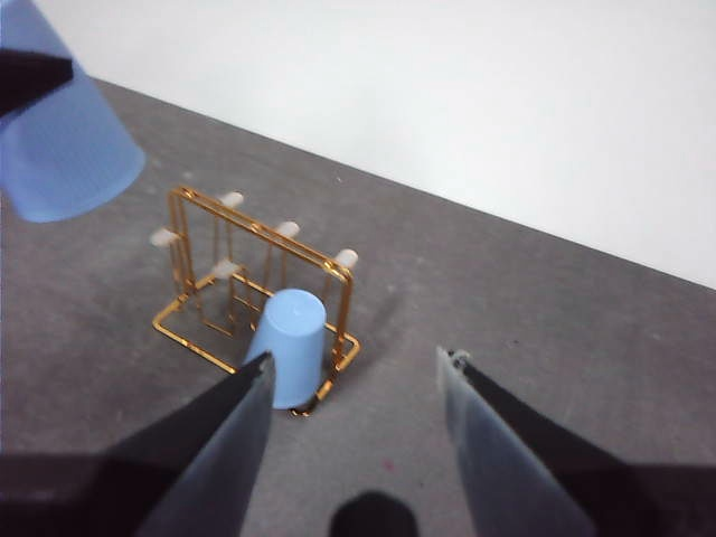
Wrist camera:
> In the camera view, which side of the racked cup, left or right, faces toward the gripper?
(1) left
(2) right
2
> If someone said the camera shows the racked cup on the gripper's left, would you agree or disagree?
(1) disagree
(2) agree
2
